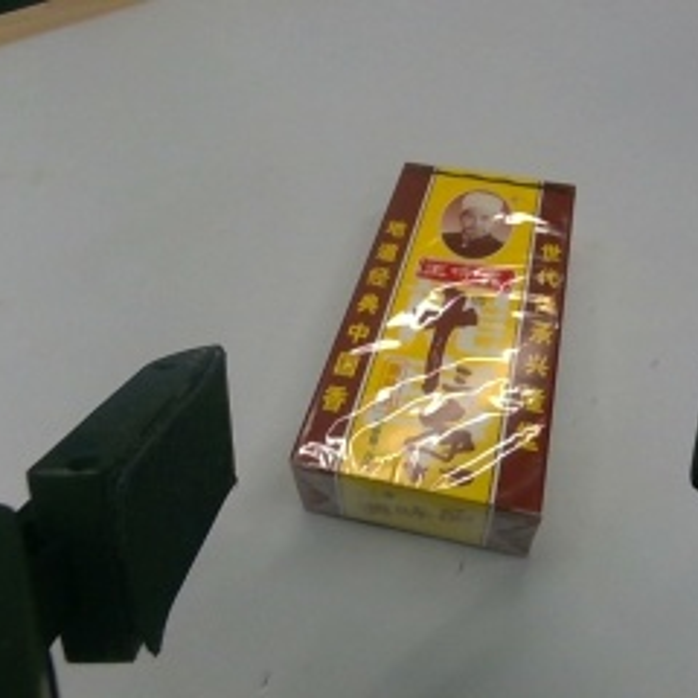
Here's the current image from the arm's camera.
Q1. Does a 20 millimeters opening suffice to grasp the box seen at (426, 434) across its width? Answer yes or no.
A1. no

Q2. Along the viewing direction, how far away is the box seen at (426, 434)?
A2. About 149 millimeters.

